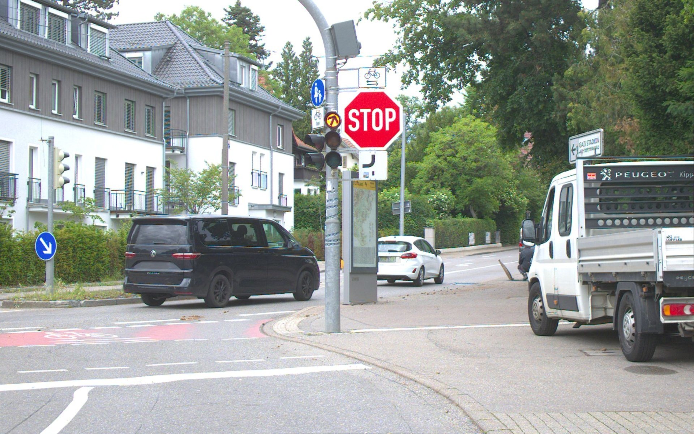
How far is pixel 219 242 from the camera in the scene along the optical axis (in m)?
24.8

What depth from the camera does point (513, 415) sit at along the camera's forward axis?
9.21 m

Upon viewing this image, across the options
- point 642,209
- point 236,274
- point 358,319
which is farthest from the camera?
point 236,274

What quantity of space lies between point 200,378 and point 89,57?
4373 cm

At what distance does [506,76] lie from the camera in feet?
93.2

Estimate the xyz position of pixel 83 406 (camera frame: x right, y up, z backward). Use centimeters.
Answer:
(-211, -156, -1003)

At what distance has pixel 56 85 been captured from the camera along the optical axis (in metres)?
52.1

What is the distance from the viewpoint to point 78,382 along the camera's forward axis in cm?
1171

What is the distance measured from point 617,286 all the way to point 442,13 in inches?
656

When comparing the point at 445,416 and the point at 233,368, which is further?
the point at 233,368

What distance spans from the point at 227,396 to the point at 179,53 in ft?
205

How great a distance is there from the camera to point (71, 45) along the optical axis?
5218cm

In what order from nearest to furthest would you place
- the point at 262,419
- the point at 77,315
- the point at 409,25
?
the point at 262,419, the point at 77,315, the point at 409,25

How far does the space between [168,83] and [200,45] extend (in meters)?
11.1

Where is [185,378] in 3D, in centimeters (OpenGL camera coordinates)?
(-155, -160, -1205)

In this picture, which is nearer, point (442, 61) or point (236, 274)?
point (236, 274)

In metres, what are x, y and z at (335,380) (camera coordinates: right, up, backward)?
(-0.09, -1.60, -11.89)

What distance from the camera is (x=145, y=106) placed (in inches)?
2362

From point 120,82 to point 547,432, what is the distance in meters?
51.0

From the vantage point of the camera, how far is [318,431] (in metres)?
8.61

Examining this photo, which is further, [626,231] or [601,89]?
[601,89]

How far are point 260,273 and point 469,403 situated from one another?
633 inches

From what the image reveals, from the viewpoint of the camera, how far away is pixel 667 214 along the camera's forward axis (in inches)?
573
